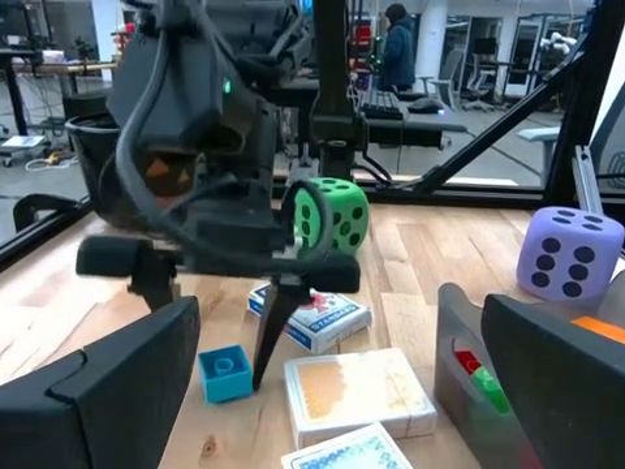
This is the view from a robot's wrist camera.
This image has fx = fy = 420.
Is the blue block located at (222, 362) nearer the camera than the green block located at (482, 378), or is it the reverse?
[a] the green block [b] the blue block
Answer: [a] the green block
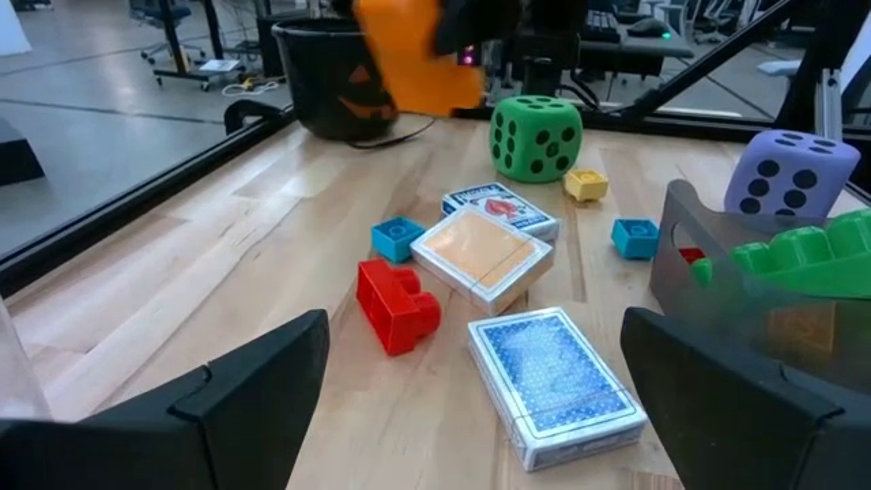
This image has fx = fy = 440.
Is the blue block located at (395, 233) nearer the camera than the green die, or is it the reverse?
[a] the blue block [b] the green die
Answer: [a] the blue block
